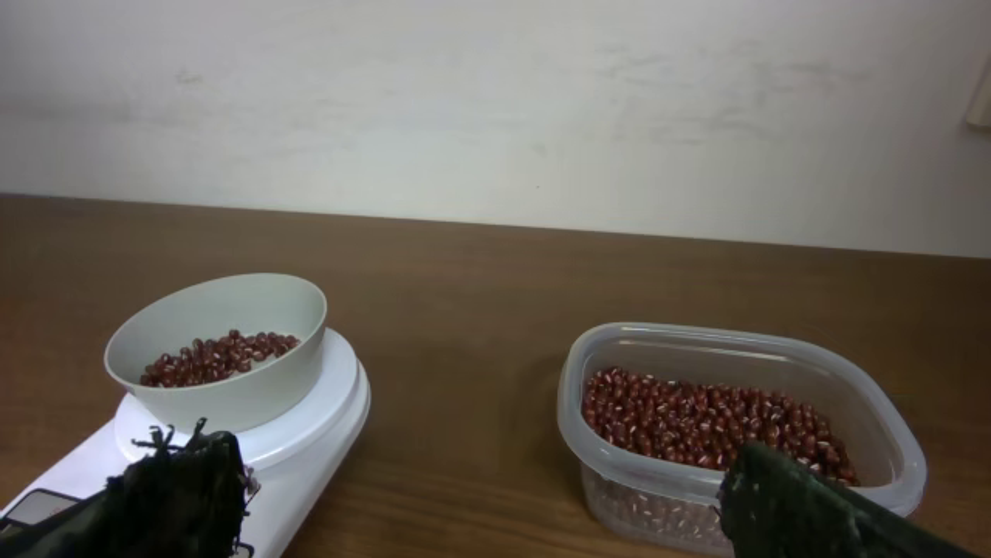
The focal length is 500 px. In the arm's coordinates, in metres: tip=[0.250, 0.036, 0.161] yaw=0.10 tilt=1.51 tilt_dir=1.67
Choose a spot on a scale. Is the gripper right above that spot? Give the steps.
Scale: pixel (294, 448)
Going straight down, the gripper lands: below the picture
Gap right in the picture ≈ -0.113 m
Gap up in the picture ≈ 0.133 m
Picture right, in the arm's axes = (cos(yaw), sin(yaw)) = (cos(0.10), sin(0.10)) = (0.995, 0.100)
Picture up, in the arm's axes = (-sin(yaw), cos(yaw)) = (-0.100, 0.995)
Move = gap right × picture right + gap up × picture up = -0.113 × (0.995, 0.100) + 0.133 × (-0.100, 0.995) = (-0.126, 0.121) m
Target = tip + move = (0.250, 0.036) + (-0.126, 0.121) = (0.124, 0.157) m
Distance to move = √((-0.126)² + 0.121²) = 0.175 m
Lined up (within 0.02 m)? 0.175 ≥ 0.02, so no
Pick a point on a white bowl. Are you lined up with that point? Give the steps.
White bowl: pixel (256, 303)
Going straight down, the gripper lands: below the picture
Gap right in the picture ≈ -0.168 m
Gap up in the picture ≈ 0.231 m
Picture right, in the arm's axes = (cos(yaw), sin(yaw)) = (cos(0.10), sin(0.10)) = (0.995, 0.100)
Picture up, in the arm's axes = (-sin(yaw), cos(yaw)) = (-0.100, 0.995)
Move = gap right × picture right + gap up × picture up = -0.168 × (0.995, 0.100) + 0.231 × (-0.100, 0.995) = (-0.190, 0.213) m
Target = tip + move = (0.250, 0.036) + (-0.190, 0.213) = (0.060, 0.249) m
Distance to move = √((-0.190)² + 0.213²) = 0.285 m
Lined up (within 0.02 m)? 0.285 ≥ 0.02, so no
